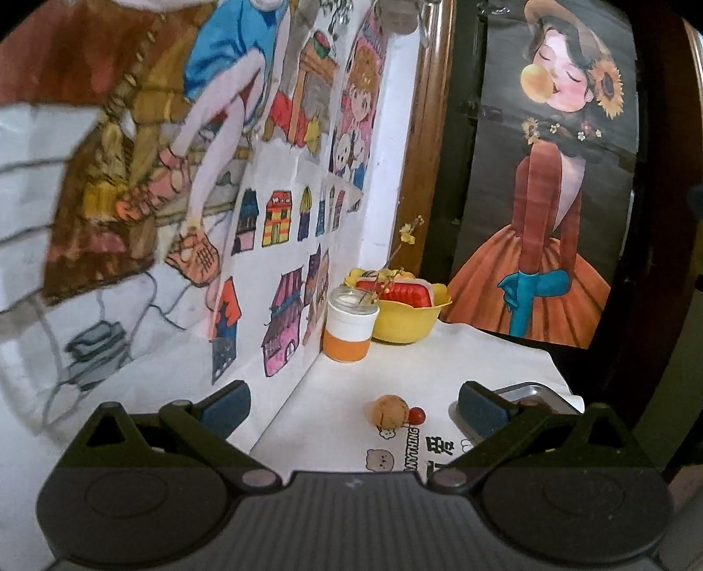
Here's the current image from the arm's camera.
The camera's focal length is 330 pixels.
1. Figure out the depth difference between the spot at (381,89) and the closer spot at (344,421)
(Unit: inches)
6.7 inches
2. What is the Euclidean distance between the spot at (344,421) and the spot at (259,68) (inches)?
15.2 inches
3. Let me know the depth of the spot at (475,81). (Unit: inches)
29.5 inches
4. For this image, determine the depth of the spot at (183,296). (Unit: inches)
7.0 inches
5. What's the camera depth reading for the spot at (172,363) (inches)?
7.0 inches
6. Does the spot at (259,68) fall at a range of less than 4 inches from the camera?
nope
